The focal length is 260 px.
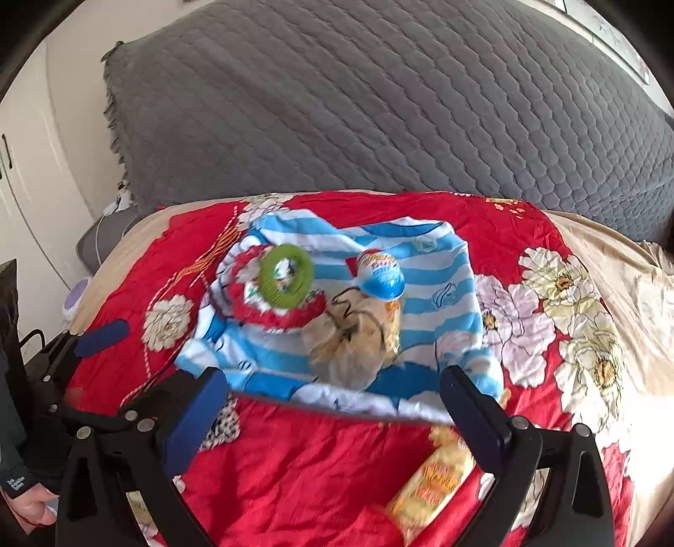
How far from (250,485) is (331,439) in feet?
0.293

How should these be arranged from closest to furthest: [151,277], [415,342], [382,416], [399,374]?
[382,416] < [399,374] < [415,342] < [151,277]

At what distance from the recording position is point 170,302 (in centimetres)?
32.5

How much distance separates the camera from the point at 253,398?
0.756ft

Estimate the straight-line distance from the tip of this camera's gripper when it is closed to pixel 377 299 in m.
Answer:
0.112

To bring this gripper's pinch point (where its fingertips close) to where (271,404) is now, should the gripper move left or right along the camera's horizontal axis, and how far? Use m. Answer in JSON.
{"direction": "left", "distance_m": 0.064}

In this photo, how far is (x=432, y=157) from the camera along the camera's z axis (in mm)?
462

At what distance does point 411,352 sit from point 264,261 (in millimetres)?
176

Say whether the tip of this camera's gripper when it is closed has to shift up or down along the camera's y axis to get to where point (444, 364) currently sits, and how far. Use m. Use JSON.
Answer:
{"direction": "down", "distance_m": 0.024}

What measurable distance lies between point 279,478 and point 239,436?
59 mm

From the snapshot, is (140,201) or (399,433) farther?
(140,201)

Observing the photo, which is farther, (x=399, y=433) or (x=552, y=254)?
(x=552, y=254)

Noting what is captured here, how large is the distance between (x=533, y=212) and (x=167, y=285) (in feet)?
2.151

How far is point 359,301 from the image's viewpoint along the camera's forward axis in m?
0.231

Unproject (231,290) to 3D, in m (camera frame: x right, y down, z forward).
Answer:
(-0.104, -0.004, 0.246)

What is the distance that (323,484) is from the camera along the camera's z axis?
0.179 meters

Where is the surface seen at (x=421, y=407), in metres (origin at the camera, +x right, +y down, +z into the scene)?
(0.064, 0.085, 0.173)

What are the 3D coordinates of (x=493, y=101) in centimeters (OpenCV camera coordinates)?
(32.8, -40.0, 34.8)

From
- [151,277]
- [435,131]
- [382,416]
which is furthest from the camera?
[435,131]

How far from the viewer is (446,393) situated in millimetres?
99

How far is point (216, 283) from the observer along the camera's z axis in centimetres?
28.7

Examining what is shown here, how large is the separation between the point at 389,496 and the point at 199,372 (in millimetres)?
208

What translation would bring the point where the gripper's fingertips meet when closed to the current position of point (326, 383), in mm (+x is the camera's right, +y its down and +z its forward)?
(-9, 41, 86)

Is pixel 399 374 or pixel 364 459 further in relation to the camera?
pixel 399 374

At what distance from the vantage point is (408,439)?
0.198 m

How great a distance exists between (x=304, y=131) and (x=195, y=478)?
600 millimetres

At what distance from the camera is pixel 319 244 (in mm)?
324
